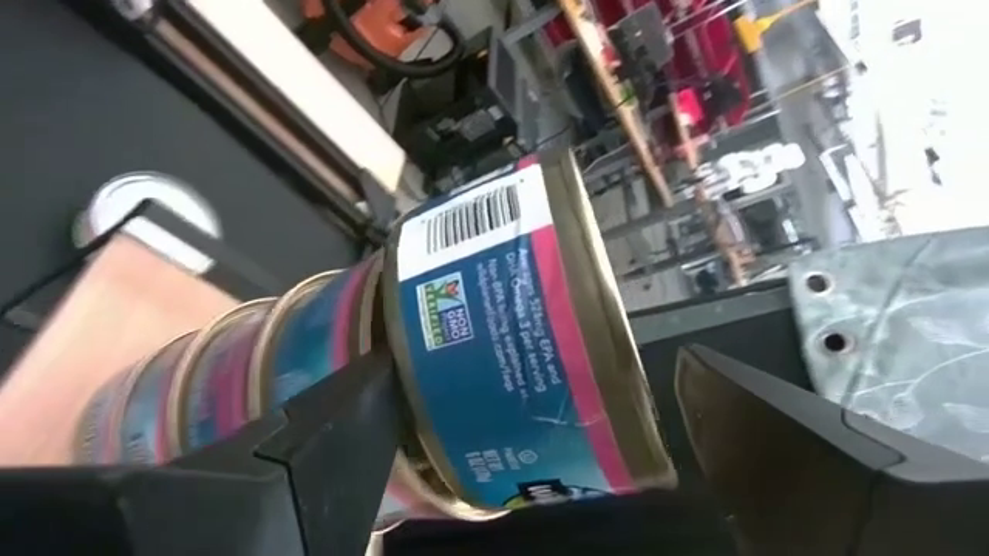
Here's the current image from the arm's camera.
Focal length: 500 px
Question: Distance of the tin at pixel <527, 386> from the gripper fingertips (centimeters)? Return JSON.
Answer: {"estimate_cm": 2.0}

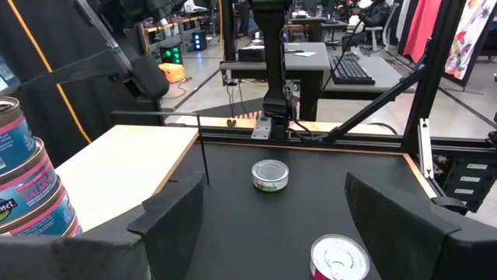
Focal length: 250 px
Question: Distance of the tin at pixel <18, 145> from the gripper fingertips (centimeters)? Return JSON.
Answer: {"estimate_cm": 22.0}

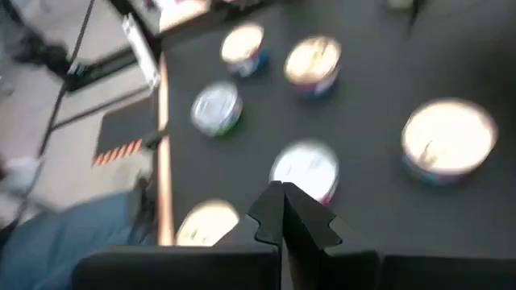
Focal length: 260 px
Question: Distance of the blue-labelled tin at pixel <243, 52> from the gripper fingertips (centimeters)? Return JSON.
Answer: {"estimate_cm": 43.0}

